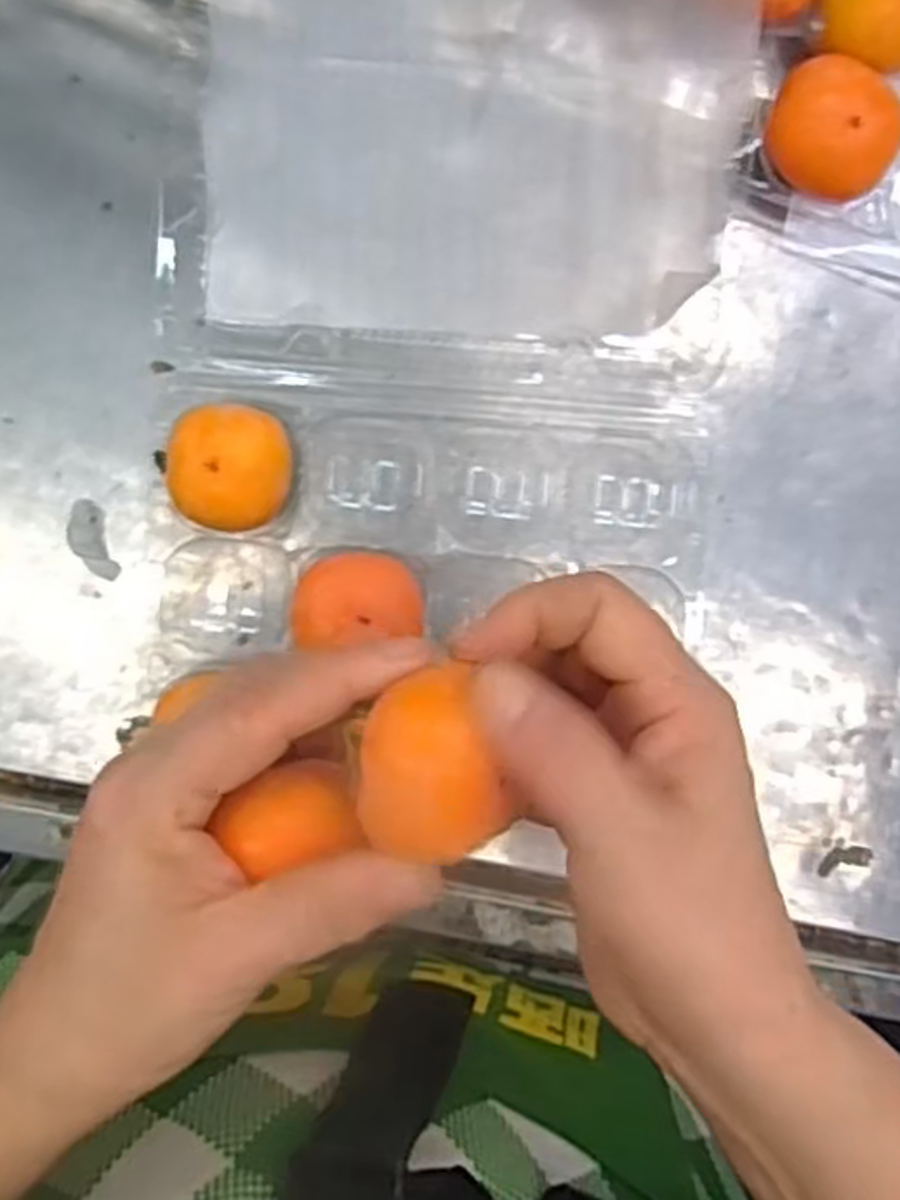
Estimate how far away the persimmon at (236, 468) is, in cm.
44.0
